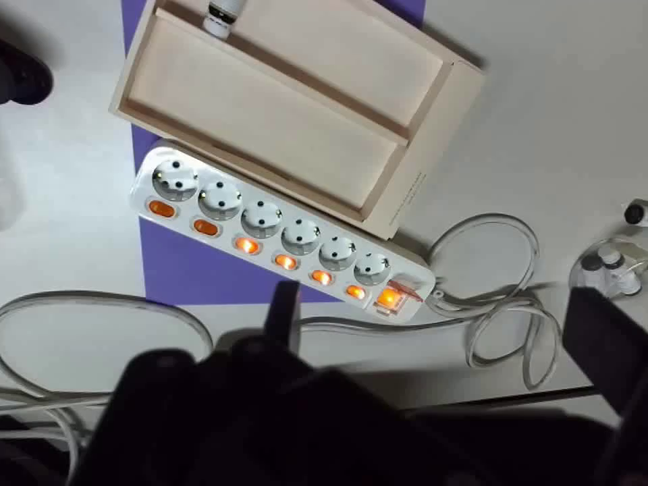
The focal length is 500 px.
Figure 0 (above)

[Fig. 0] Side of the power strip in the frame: left.
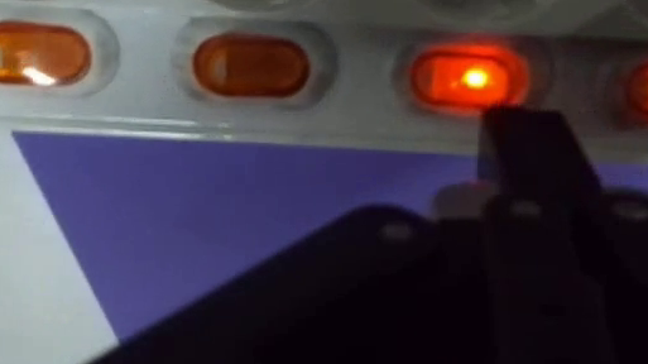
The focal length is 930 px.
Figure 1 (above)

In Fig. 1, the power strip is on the right.
